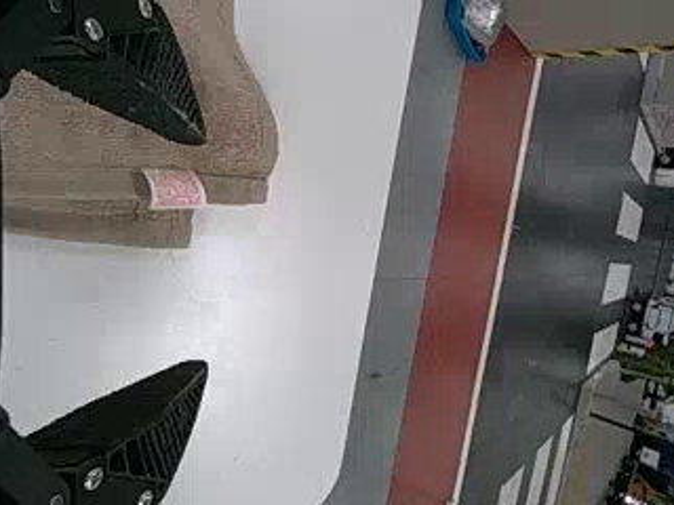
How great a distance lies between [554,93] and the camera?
118.23 inches

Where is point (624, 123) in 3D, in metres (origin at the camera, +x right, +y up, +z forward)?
(3.188, 1.441, 4.743)

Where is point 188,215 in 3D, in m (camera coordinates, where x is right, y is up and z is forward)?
(-0.088, 0.022, 0.284)

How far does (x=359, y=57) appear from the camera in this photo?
0.357 metres

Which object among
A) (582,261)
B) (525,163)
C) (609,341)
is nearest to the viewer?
(525,163)

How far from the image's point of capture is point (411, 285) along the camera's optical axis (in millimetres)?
2041

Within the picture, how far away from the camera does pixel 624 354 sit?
7068mm

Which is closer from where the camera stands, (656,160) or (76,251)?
(76,251)

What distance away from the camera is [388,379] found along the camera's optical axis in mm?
2024

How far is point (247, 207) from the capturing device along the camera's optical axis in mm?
315

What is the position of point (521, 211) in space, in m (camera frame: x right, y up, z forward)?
(1.229, 0.274, 2.937)

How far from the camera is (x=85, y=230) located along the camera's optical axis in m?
0.245

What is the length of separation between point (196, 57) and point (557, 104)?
3.394 meters

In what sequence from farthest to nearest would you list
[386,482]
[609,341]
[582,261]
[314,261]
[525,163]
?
[609,341] > [582,261] > [525,163] > [386,482] > [314,261]

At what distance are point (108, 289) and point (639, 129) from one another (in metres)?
6.783

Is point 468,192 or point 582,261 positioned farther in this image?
point 582,261

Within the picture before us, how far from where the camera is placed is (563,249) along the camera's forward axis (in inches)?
150.75

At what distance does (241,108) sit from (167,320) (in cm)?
13.8

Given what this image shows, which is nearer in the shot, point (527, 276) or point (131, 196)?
point (131, 196)

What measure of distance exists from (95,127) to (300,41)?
0.146 meters

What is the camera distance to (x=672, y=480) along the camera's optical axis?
10.010m

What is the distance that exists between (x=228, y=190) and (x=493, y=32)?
6.326 feet

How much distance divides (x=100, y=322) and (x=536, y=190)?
127.00 inches
